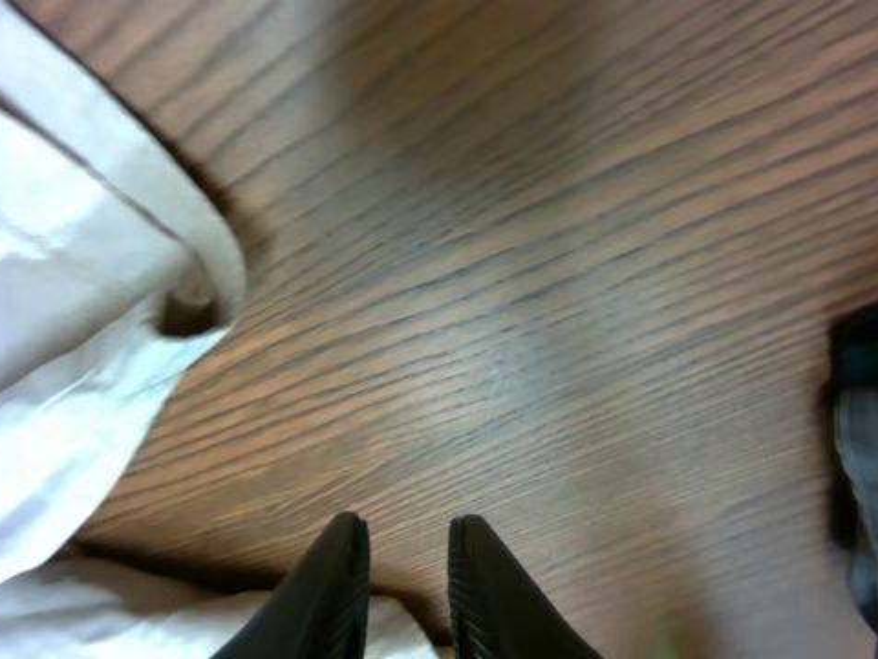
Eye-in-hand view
The left/right displacement of the cloth at column 35, row 268 relative to the tool tip is 12.1 centimeters left.
The along-axis distance from the fingertips to the cloth at column 35, row 268 works out to 10.9 centimeters.
The up/down move of the end effector in its own frame that lines it up with the cloth at column 35, row 268 is 0.9 centimeters up.
